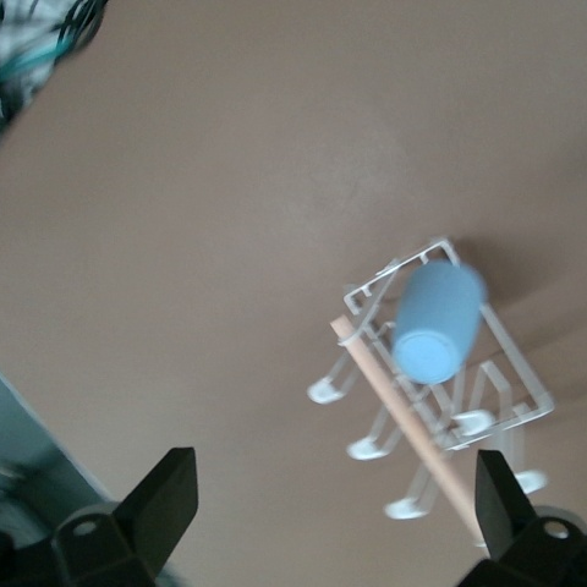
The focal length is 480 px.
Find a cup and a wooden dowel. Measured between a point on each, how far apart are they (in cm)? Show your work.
Cup: pixel (435, 319), depth ~ 36.7 cm
Wooden dowel: pixel (411, 427), depth ~ 37.9 cm
Gap in the image plane ~ 8.8 cm
Depth gap = 37.9 - 36.7 = 1.2 cm
Straight-line distance = sqrt(gap in the image plane**2 + depth gap**2) = sqrt(8.8**2 + 1.2**2) = 8.9 cm
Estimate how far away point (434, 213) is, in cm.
48.6
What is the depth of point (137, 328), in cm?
65.6
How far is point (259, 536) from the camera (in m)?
0.749
